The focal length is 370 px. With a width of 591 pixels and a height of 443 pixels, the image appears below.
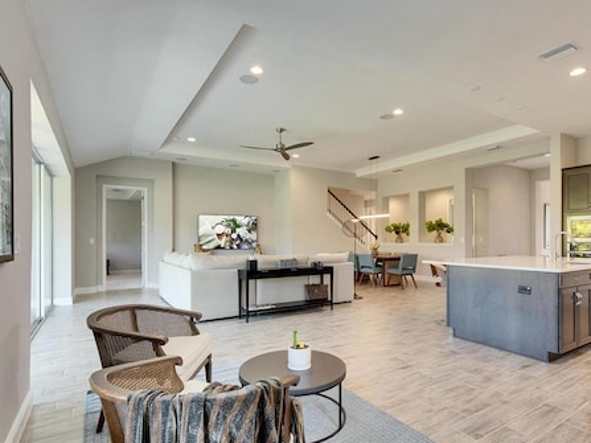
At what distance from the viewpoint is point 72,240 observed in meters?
7.21

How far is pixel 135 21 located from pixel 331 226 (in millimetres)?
7730

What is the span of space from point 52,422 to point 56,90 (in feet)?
10.6

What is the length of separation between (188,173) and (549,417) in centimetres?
867

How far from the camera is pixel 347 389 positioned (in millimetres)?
2867

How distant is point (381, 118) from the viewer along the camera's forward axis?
246 inches

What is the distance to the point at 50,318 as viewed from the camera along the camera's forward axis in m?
5.81

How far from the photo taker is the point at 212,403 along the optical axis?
1.05m

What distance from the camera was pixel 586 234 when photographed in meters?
6.02

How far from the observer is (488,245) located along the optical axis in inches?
359

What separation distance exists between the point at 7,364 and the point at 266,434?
184 centimetres

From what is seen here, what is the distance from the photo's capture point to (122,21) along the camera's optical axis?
3.07 metres

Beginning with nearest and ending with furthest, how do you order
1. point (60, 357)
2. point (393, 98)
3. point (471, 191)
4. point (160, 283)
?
point (60, 357) < point (393, 98) < point (160, 283) < point (471, 191)

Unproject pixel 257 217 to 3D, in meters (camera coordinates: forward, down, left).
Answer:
(10.25, -0.09, 0.99)

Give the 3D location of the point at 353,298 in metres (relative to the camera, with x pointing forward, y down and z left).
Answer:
(6.93, 1.47, -1.13)

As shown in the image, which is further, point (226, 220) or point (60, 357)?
point (226, 220)

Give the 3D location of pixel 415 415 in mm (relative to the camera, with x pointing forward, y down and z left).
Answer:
(2401, 1318, -819)

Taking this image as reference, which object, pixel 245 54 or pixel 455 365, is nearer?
pixel 455 365

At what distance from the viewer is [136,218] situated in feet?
44.7

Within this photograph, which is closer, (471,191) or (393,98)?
(393,98)

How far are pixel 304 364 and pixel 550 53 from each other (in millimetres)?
3792

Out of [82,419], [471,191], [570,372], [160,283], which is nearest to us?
[82,419]

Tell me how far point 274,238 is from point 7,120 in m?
8.40
